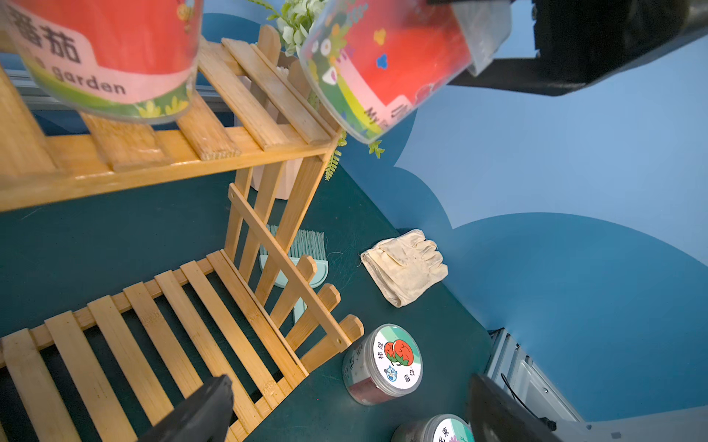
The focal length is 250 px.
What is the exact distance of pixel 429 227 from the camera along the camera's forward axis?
0.62 m

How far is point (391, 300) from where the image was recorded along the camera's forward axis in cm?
47.6

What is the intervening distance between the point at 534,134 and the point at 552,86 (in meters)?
0.41

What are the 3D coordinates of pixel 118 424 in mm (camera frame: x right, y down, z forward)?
(-210, 156, 223)

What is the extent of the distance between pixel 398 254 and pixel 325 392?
0.965ft

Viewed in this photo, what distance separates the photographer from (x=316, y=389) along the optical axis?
1.101 ft

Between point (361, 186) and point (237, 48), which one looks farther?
point (361, 186)

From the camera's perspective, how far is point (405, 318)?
1.547 ft

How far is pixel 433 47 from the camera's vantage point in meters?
0.09

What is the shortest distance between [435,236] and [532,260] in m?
0.20

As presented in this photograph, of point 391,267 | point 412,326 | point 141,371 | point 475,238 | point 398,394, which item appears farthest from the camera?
point 475,238

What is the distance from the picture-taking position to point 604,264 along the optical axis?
1.458 feet

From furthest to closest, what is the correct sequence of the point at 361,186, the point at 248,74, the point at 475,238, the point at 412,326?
the point at 361,186, the point at 475,238, the point at 412,326, the point at 248,74

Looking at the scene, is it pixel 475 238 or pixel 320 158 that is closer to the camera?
pixel 320 158

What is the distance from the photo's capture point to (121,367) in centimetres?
24.5

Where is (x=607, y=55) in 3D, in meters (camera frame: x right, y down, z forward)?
(0.111, -0.075, 0.107)

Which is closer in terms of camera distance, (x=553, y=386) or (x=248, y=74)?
(x=248, y=74)

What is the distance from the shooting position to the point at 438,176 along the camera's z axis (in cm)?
56.5

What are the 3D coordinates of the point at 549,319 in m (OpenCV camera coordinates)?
(0.427, 0.157, 0.528)

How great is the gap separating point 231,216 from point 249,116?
19.6 centimetres

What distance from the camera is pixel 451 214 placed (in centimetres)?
57.8

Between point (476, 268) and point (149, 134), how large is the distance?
625 mm

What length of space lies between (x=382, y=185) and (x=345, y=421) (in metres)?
0.49
